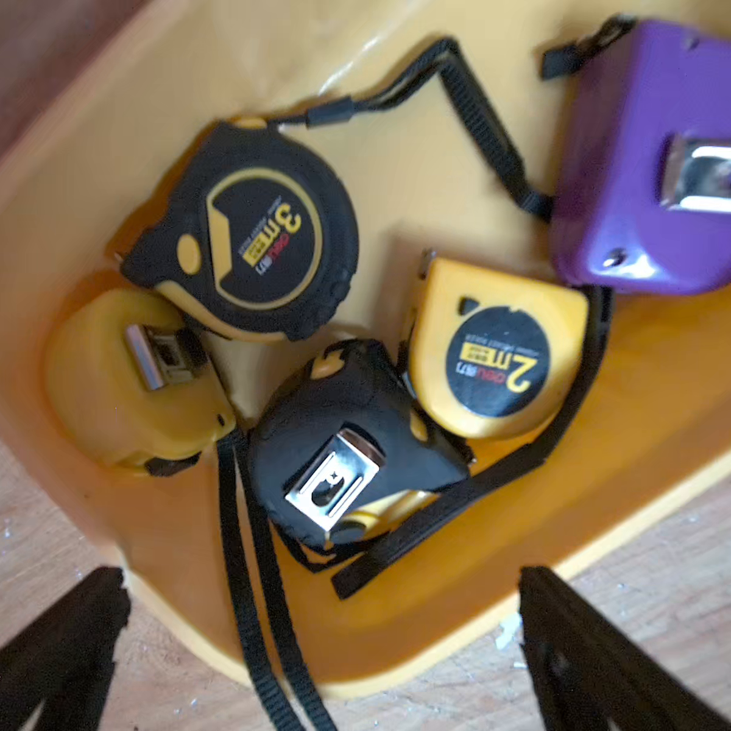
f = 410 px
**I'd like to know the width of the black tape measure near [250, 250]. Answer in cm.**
5.8 cm

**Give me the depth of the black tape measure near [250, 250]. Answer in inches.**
4.8 in

